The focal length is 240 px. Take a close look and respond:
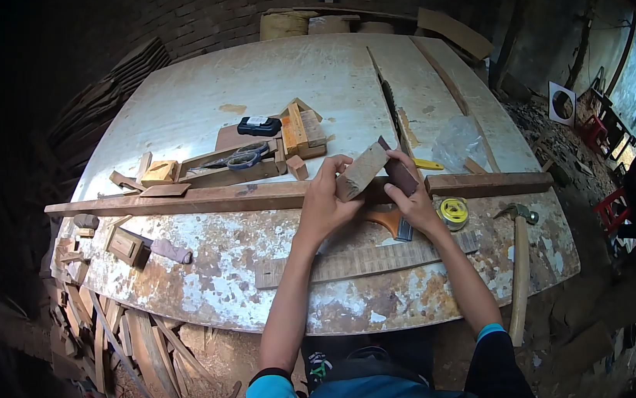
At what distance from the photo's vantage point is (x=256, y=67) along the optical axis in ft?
2.79

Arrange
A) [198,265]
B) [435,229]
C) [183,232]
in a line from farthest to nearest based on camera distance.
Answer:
1. [183,232]
2. [198,265]
3. [435,229]

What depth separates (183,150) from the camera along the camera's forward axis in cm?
61.6

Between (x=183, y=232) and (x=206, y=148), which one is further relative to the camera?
(x=206, y=148)

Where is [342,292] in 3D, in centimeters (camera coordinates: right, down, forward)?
(3.9, 15.7, 37.6)

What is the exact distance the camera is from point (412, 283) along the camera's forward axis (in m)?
0.37

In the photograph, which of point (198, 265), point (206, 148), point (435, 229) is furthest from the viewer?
point (206, 148)

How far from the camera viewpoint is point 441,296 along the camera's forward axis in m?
0.35

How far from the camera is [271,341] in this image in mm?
296

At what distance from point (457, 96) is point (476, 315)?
2.203 feet

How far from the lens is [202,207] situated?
18.23 inches

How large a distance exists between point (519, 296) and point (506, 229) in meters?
0.15

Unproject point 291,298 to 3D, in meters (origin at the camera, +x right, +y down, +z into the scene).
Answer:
(-0.040, 0.143, 0.320)

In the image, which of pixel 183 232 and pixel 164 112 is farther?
pixel 164 112

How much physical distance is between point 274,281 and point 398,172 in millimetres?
268

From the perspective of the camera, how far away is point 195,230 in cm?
46.9

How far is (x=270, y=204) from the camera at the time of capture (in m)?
0.44

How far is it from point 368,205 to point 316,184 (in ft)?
0.47

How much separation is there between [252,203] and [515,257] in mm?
543

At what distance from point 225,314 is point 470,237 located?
1.546 feet

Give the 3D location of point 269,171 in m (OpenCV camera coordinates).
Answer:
(-0.107, -0.060, 0.509)

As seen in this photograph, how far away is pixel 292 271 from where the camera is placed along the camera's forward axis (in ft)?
1.08

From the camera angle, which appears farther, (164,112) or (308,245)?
(164,112)
